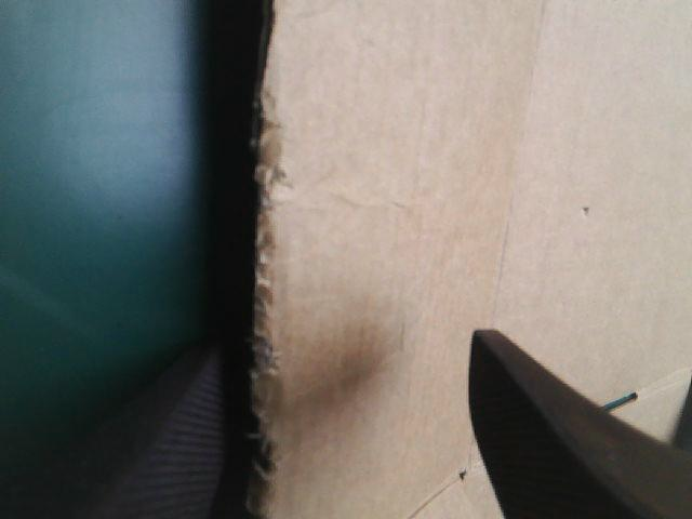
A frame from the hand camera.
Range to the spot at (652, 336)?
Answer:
10 in.
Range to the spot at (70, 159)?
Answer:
4 in.
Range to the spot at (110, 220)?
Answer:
4 in.
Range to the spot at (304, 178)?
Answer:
5 in.
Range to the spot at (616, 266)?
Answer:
9 in.
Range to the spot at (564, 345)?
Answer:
9 in.
